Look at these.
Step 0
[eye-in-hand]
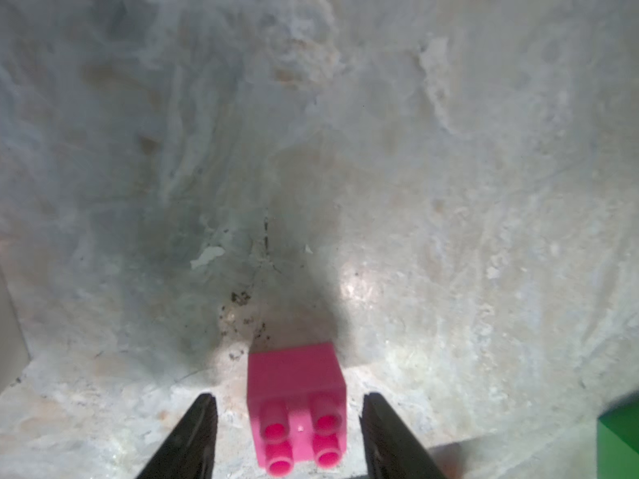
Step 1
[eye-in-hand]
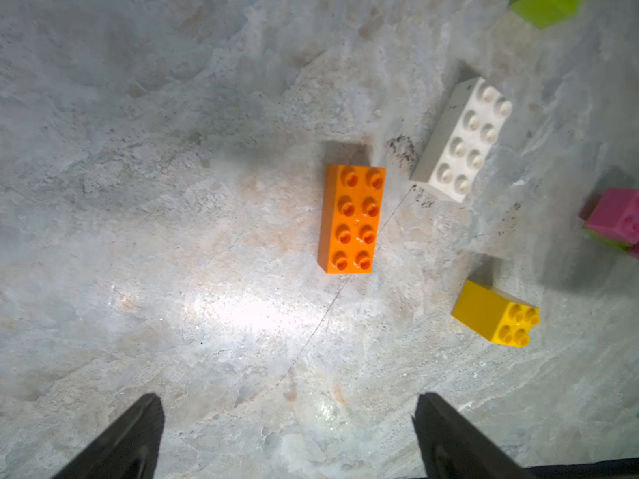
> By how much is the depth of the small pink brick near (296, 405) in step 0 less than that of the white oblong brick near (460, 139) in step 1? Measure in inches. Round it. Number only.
3
